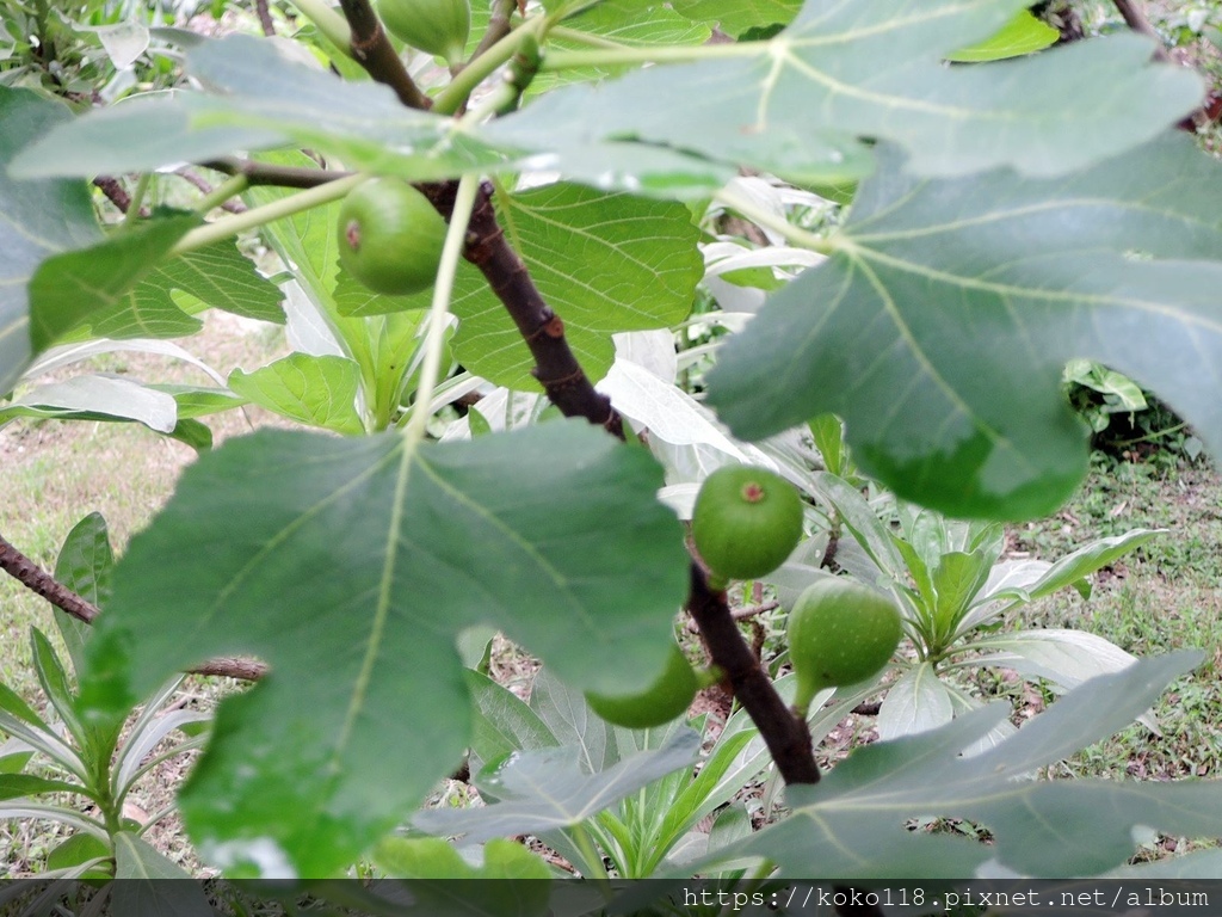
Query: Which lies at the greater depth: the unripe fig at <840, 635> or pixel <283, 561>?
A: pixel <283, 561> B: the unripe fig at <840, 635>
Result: B
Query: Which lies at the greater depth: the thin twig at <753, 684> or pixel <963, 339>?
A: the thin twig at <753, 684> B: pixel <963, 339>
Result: A
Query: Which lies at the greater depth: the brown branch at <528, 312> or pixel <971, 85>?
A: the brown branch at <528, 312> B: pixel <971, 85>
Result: A
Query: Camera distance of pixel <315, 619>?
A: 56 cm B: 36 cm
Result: B
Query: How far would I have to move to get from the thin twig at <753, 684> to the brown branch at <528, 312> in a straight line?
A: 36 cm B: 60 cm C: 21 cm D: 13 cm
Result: D
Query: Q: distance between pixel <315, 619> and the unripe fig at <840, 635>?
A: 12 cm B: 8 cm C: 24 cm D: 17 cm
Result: D
